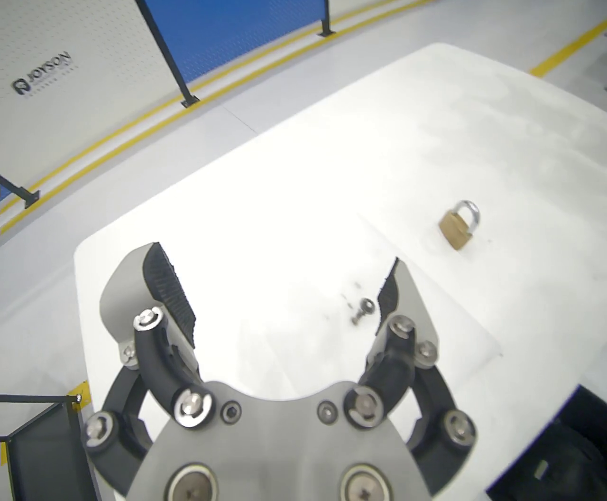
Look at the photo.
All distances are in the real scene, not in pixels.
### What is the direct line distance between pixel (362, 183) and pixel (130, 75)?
About 1992 millimeters apart.

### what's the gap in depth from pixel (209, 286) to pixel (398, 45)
Something like 1407 millimeters.

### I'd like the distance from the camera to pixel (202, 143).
That's 1517 millimeters.

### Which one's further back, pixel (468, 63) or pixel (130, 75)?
Pixel (130, 75) is farther.

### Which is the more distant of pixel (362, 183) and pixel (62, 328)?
Pixel (62, 328) is further away.

